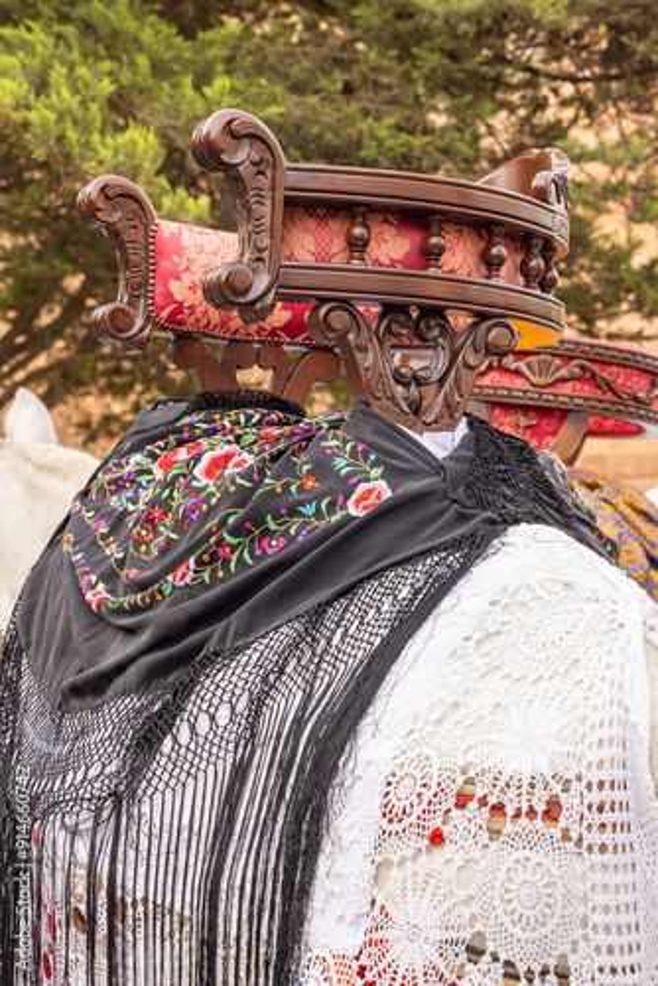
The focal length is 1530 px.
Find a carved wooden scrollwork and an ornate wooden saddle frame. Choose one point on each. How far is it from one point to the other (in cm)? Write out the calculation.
Carved wooden scrollwork: pixel (253, 210), depth ≈ 157.4 cm
Ornate wooden saddle frame: pixel (347, 281), depth ≈ 161.4 cm
Offset across the image ≈ 11.9 cm
Depth offset = 161.4 - 157.4 = 4.0 cm
Distance = √(offset across the image² + depth offset²) = √(11.9² + 4.0²) = 12.6 cm
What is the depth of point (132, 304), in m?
2.057
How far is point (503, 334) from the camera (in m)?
1.717
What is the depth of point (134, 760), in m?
1.518
